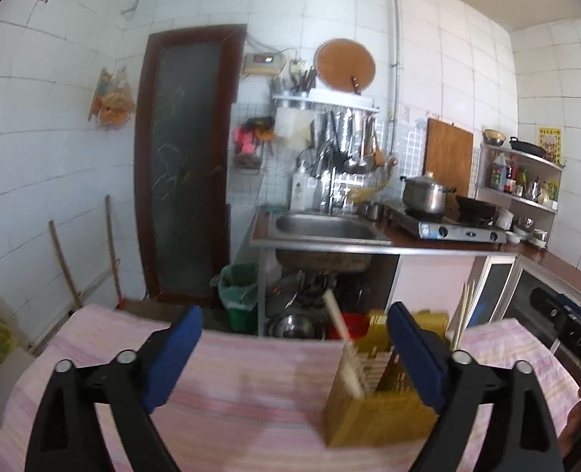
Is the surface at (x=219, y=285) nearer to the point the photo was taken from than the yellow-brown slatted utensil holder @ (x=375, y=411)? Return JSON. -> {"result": false}
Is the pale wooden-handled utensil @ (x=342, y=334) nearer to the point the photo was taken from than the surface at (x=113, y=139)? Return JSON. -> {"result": true}
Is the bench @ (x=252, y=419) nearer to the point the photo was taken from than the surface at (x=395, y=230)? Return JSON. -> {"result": true}
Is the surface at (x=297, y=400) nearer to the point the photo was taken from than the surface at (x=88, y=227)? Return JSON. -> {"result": true}
